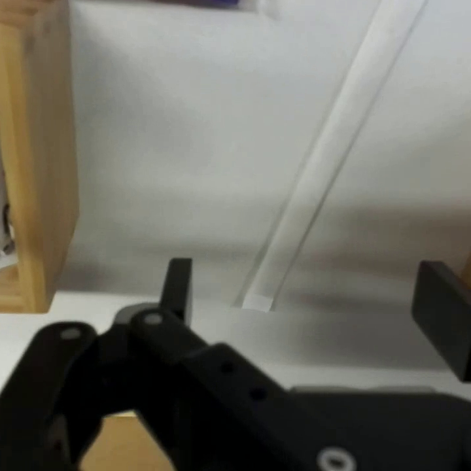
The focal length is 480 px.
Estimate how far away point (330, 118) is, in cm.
19.3
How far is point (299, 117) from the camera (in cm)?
19.2
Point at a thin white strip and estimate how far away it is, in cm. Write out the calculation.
Pixel: (307, 187)
Opposite edges: (314, 143), (344, 158)
Apparent span = √((344 - 314)² + (158 - 143)²) = 34 px
True span ≈ 1.5 cm
Depth = focal length · true span / apparent span = 480 · 1.5 / 34 = 21.2 cm
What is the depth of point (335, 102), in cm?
19.0
